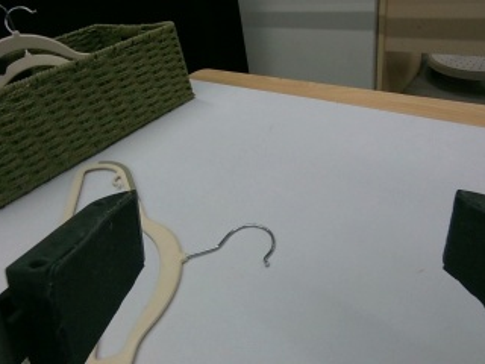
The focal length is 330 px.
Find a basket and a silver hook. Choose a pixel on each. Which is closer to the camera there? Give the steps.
Basket: at (26, 129), depth ≈ 38.9 cm
Silver hook: at (249, 225), depth ≈ 30.4 cm
Comparison: 30.4 < 38.9
Closer: silver hook
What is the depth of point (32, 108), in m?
0.389
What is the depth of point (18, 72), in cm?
45.4
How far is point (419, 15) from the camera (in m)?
1.271
